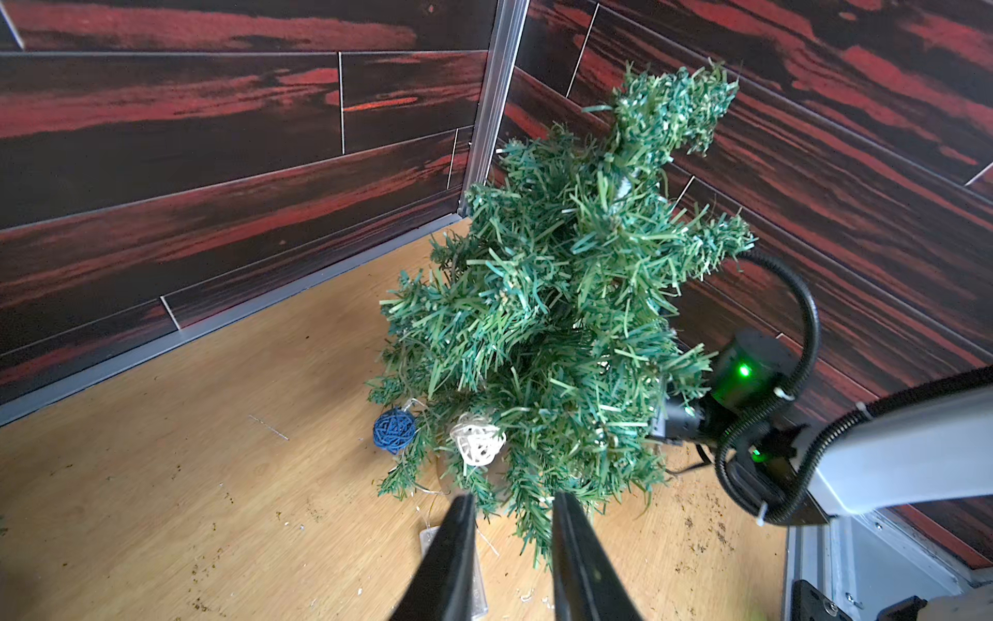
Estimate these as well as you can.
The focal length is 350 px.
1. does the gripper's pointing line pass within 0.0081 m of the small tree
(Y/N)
N
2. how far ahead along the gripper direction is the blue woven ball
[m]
0.129 m
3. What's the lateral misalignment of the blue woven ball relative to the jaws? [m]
left 0.083 m
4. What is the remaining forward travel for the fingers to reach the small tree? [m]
0.109 m
